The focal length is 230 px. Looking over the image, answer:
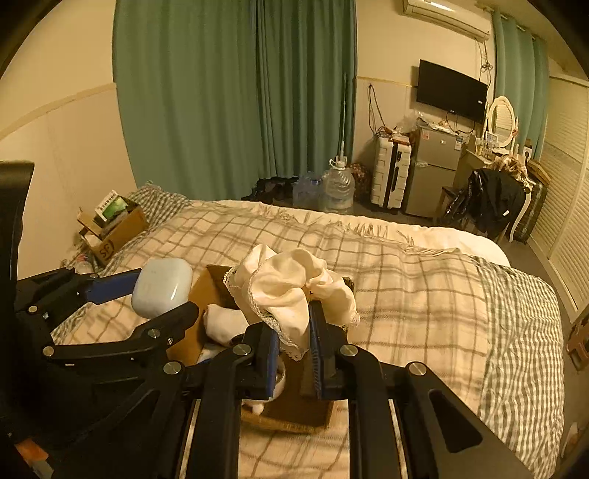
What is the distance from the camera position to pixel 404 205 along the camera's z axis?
5.956 ft

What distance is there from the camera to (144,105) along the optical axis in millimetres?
746

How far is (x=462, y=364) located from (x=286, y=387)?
262mm

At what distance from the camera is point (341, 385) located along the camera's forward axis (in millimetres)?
64

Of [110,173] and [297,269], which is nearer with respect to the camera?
[297,269]

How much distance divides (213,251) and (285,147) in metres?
2.020

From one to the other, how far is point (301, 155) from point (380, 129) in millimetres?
847

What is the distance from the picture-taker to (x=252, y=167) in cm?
207.9

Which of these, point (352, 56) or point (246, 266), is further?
point (352, 56)

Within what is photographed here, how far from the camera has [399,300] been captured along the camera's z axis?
13.13 inches

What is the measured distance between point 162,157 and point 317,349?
1249mm

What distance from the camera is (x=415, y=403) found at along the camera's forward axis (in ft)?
0.163

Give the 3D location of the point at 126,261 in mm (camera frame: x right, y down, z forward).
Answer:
(-381, 33, 412)

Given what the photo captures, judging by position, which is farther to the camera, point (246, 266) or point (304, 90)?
point (304, 90)

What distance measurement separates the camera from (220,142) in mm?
1476

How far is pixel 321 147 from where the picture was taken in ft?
6.911

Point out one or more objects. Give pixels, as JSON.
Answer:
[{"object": "crumpled white lace-edged cloth", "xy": [291, 286]}]

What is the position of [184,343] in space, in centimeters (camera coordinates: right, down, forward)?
(-15.4, 13.6, 27.3)
